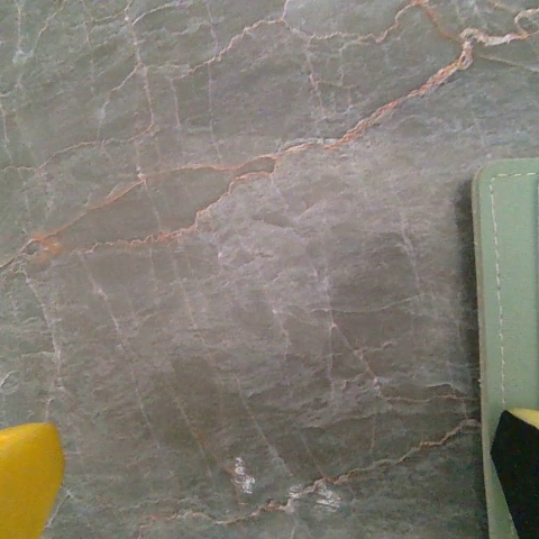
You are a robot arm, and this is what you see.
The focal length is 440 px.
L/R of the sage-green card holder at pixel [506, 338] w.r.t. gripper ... Right
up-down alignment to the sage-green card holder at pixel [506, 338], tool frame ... 1.4cm up
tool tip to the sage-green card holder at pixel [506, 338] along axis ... 1.6cm
